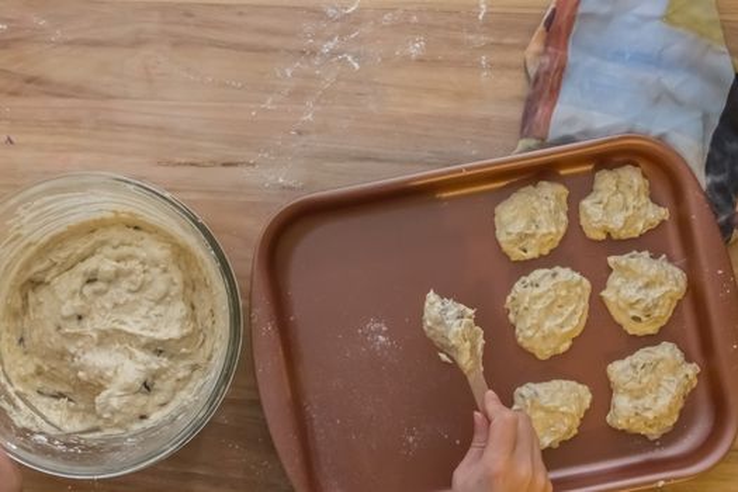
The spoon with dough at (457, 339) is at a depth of 128 cm.
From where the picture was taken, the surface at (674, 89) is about 136 cm away.
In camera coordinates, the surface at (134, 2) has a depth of 136 cm.
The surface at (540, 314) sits 132 cm from the camera.
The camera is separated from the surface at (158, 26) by 136 cm.
